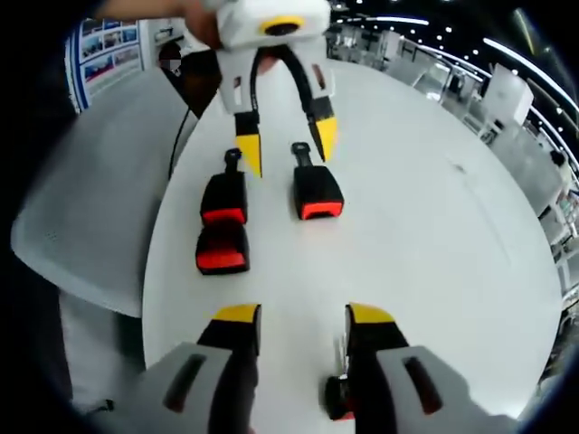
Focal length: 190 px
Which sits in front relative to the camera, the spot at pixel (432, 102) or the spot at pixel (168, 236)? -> The spot at pixel (168, 236).
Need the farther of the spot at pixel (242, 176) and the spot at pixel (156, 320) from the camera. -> The spot at pixel (242, 176).
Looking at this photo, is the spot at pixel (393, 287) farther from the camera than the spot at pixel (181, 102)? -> No.
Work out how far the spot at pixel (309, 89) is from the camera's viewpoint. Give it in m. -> About 0.142 m.
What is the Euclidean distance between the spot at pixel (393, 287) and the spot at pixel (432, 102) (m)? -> About 1.219 m.
